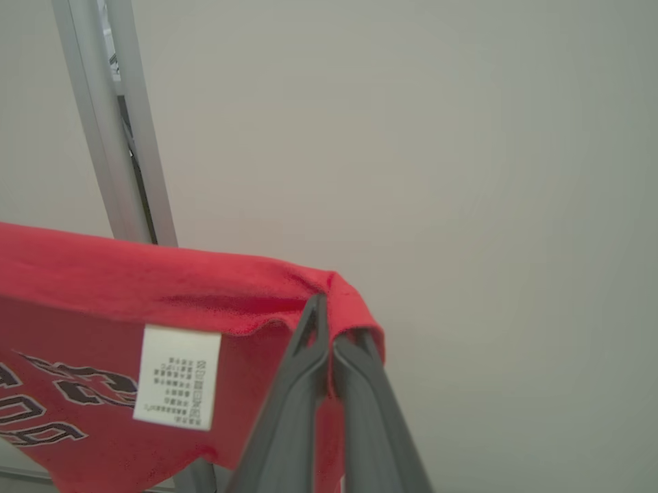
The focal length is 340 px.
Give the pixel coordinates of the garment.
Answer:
(60, 273)

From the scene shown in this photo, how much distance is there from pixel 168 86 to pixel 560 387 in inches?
20.03

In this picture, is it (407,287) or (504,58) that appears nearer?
(504,58)

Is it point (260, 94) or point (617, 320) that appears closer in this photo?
point (260, 94)

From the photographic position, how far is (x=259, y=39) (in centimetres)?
28.2

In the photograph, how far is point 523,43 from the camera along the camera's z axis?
26.7 centimetres

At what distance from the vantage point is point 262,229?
1.108 ft

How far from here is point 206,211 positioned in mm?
337

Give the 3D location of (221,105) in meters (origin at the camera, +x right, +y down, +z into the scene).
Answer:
(-0.093, -0.122, 0.300)

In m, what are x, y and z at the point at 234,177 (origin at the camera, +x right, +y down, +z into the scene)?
(-0.088, -0.064, 0.321)

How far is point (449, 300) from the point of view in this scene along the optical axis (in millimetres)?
346

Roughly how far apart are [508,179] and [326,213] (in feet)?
0.537

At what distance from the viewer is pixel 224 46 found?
0.285 meters

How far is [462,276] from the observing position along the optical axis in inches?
13.16

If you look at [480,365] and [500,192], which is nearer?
[500,192]

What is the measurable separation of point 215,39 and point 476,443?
0.526 metres

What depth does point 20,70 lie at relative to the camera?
0.986 feet

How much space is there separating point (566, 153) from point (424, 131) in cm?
12.2
